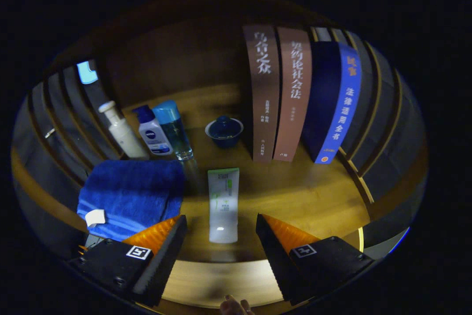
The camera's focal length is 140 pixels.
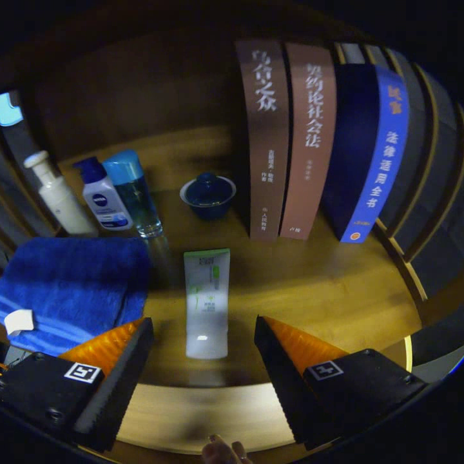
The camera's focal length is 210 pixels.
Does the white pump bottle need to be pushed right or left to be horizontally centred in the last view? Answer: right
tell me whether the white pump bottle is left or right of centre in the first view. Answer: left
